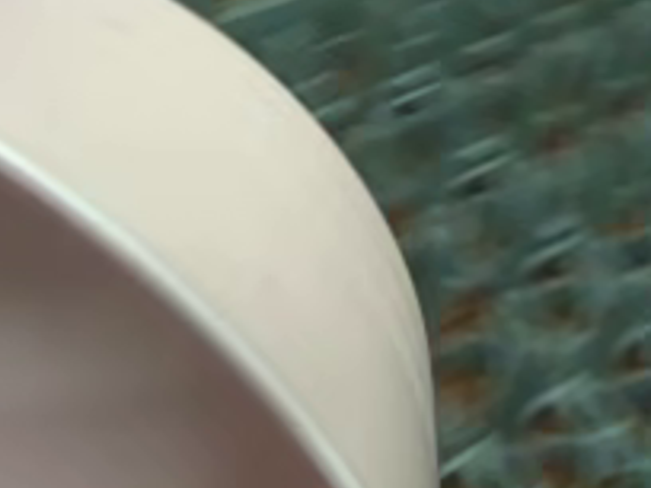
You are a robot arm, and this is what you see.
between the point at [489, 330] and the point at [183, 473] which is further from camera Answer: Probably the point at [489, 330].
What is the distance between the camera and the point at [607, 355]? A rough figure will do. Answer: Its depth is about 17 inches.
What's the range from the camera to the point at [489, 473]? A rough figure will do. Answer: It's 16 inches away.
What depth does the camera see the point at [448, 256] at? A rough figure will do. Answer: Estimated at 18 inches.
